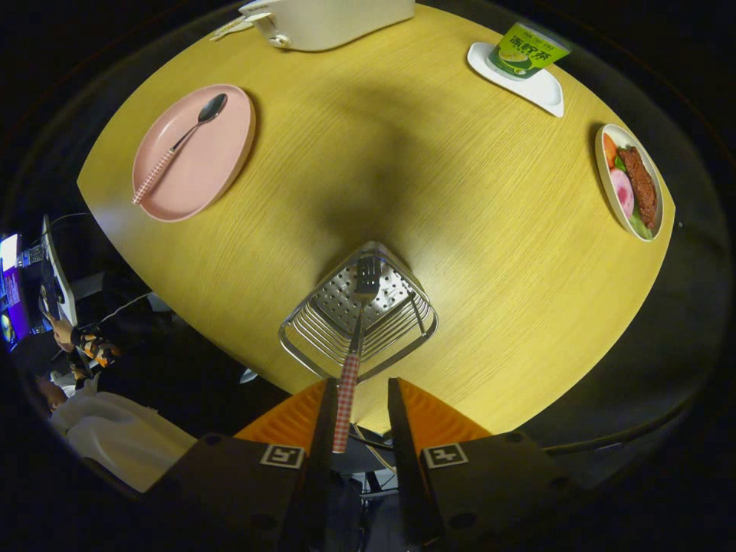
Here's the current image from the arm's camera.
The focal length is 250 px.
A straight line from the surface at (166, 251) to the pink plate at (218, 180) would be 0.13m long.
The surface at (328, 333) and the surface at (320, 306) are 0.04m apart.
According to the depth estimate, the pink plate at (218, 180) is 0.22m from the camera.
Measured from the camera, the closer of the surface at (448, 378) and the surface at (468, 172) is the surface at (468, 172).
